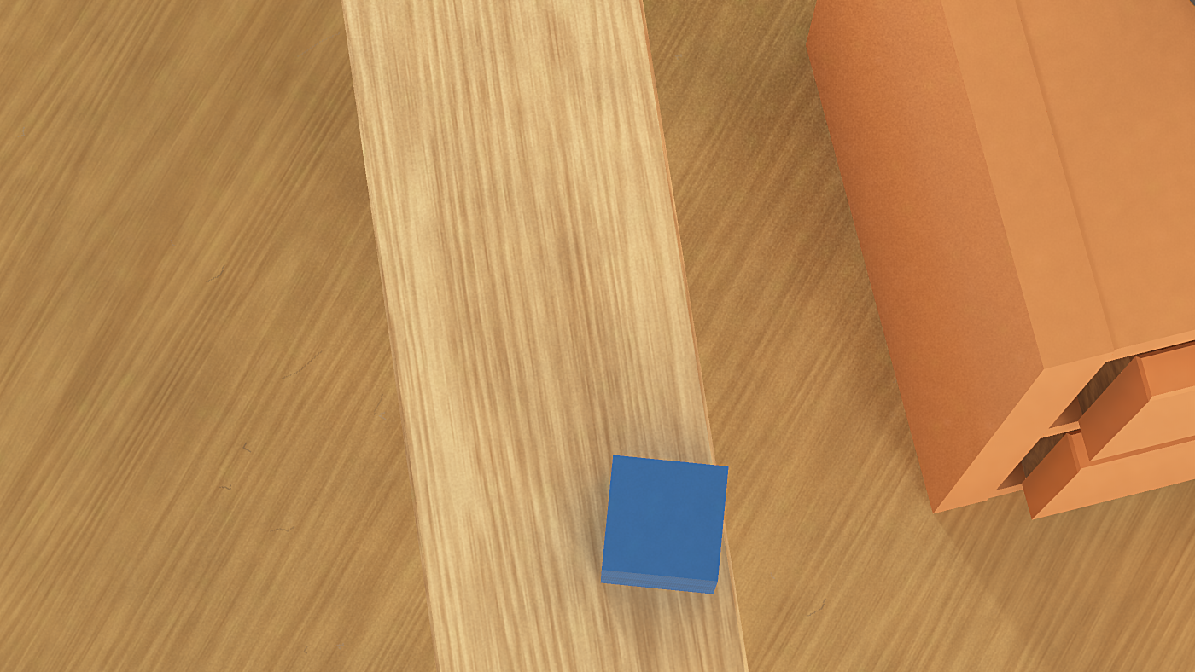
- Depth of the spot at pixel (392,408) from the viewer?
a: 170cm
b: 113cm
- b: 113cm
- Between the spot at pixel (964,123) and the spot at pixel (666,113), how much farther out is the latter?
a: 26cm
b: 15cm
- a: 26cm
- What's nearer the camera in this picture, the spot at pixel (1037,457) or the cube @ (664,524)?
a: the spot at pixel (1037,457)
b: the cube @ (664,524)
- b: the cube @ (664,524)
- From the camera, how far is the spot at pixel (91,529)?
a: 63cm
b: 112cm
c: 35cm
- b: 112cm
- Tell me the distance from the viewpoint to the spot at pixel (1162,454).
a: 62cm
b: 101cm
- b: 101cm
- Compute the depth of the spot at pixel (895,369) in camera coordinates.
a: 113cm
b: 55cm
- a: 113cm
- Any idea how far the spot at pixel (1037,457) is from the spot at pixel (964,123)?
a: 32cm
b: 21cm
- b: 21cm
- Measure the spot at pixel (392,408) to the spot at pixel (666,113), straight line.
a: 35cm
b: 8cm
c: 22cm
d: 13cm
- d: 13cm
